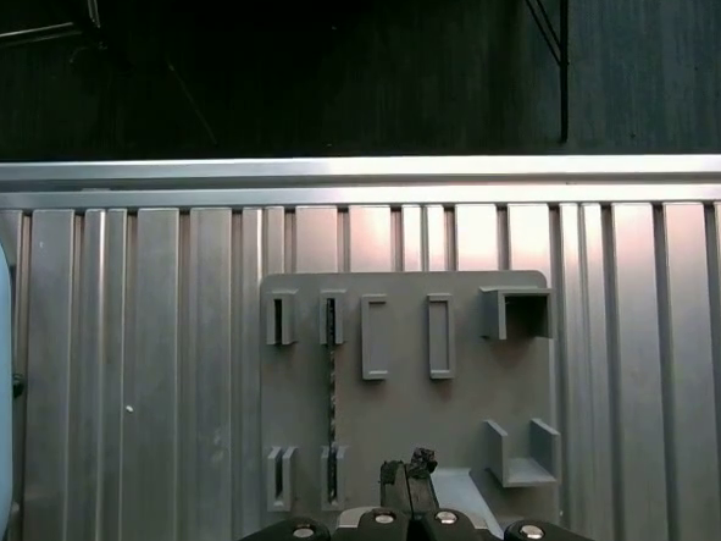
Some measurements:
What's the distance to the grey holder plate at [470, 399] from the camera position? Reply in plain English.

That's 34.6 cm.

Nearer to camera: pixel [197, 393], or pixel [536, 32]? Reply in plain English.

Pretty sure it's pixel [197, 393].

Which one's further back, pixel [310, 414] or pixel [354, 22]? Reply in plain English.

I think pixel [354, 22].

